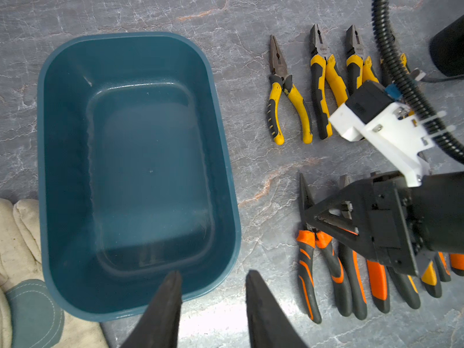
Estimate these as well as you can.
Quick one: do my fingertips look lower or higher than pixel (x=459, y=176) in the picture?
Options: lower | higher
lower
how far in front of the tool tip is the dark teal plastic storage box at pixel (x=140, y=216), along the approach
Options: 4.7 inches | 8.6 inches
4.7 inches
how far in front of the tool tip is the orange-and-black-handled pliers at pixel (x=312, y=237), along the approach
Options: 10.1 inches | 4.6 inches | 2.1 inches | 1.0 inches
4.6 inches
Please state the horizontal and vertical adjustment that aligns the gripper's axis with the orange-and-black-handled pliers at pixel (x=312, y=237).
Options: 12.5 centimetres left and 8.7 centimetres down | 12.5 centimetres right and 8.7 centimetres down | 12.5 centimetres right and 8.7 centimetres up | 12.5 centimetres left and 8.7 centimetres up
12.5 centimetres right and 8.7 centimetres down
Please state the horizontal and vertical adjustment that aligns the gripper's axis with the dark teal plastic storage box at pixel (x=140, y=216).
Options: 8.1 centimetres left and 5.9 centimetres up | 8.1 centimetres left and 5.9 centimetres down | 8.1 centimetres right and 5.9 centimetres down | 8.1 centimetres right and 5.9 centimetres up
8.1 centimetres left and 5.9 centimetres down
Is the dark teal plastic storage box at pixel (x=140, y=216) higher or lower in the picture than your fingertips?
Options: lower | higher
higher
